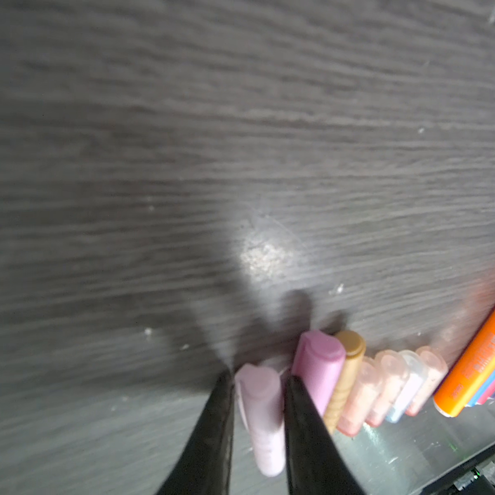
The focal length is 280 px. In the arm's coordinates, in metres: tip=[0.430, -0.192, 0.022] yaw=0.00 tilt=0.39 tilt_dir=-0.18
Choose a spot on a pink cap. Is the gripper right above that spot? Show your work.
Pink cap: pixel (320, 354)
Where the gripper would land: (255, 396)
Offset right in the image: about 0.020 m
Offset up in the image: about 0.017 m
Image right, in the arm's axes = (cos(yaw), sin(yaw)) = (cos(0.00), sin(0.00)) = (1.000, 0.000)
Image up, in the arm's axes = (-sin(yaw), cos(yaw)) = (0.000, 1.000)
Move = offset right * image right + offset up * image up = 0.020 * (1.000, 0.000) + 0.017 * (0.000, 1.000) = (0.020, 0.017) m
New position = tip + move = (0.430, -0.192) + (0.020, 0.017) = (0.450, -0.175) m
Distance to move = sqrt(0.020^2 + 0.017^2) = 0.026 m
Lined up (within 0.02 m)? 0.026 >= 0.02, so no
